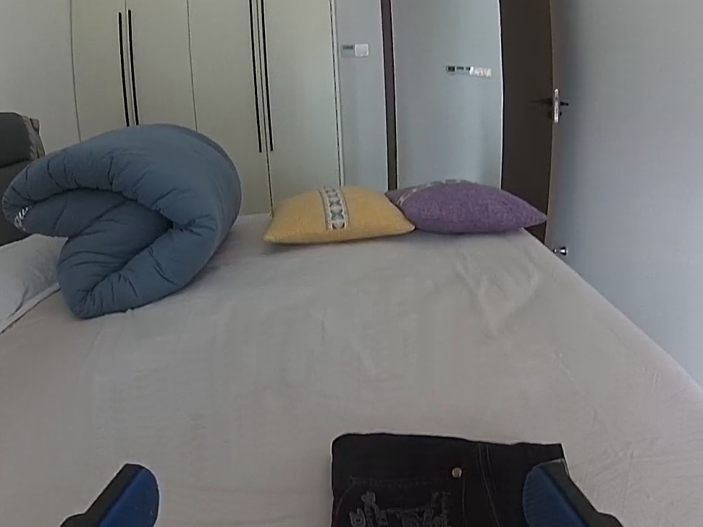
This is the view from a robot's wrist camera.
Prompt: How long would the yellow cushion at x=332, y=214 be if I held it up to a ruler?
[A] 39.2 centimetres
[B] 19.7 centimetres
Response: A

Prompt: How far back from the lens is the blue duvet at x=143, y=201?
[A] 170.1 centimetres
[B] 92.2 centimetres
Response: B

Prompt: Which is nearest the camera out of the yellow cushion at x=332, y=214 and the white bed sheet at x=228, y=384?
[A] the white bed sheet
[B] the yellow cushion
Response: A

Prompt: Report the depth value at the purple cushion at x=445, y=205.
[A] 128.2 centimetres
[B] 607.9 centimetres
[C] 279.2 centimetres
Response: A

